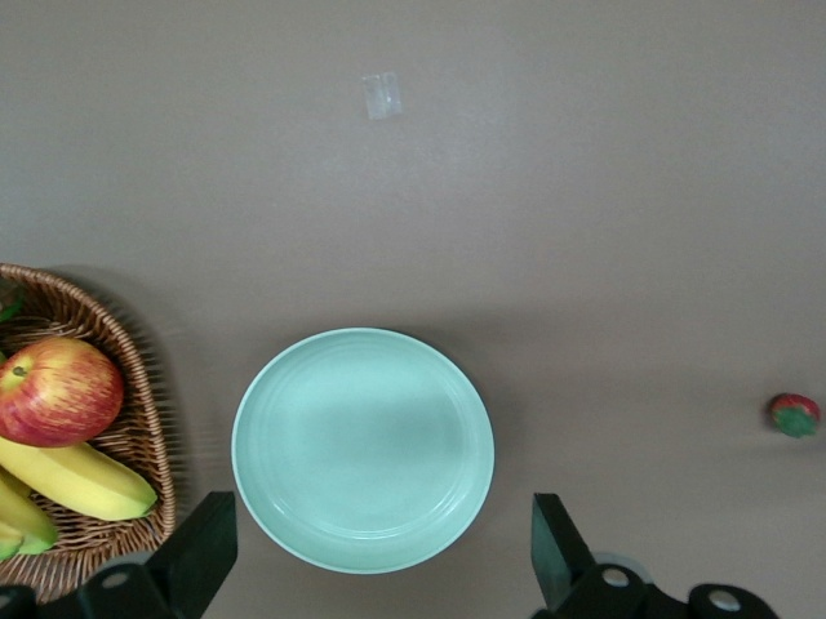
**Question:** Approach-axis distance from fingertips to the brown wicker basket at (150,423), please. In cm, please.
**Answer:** 19.5 cm

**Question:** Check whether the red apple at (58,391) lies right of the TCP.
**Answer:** no

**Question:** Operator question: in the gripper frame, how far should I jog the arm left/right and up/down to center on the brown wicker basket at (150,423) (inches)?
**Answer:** left by 7.3 in and down by 1.3 in

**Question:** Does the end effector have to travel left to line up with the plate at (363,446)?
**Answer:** yes

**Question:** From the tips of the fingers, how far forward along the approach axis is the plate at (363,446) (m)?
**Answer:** 0.229 m

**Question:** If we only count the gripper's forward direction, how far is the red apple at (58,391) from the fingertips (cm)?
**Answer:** 15.4 cm

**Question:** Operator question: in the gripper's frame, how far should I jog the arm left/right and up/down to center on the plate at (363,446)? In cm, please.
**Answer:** left by 3.3 cm and down by 6.3 cm

